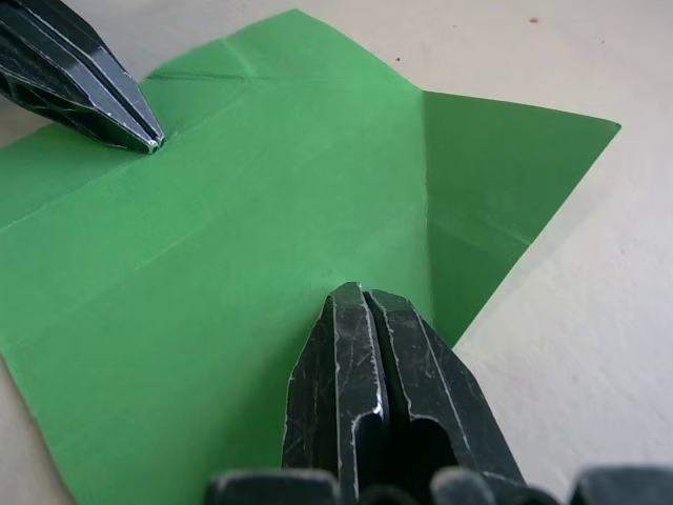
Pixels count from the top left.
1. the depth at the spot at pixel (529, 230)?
11.1 centimeters
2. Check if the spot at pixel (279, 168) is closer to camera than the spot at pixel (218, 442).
no
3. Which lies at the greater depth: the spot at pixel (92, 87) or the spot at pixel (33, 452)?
the spot at pixel (92, 87)
